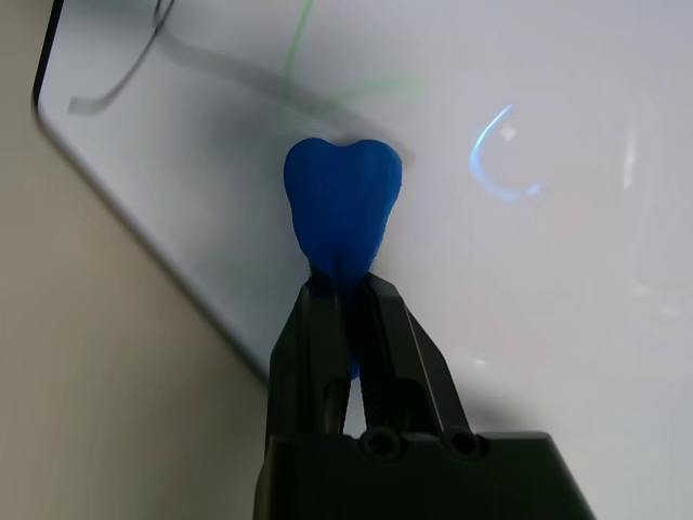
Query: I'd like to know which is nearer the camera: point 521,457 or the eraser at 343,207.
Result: Point 521,457 is nearer.
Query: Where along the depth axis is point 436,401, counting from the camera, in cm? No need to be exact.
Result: It's 8cm away.
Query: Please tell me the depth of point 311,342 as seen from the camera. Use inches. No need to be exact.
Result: I'd estimate 4in.
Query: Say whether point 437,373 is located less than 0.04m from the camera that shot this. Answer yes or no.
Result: no
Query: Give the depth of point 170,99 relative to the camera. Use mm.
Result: Approximately 176mm.
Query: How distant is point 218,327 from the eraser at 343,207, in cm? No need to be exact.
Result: Roughly 11cm in a straight line.
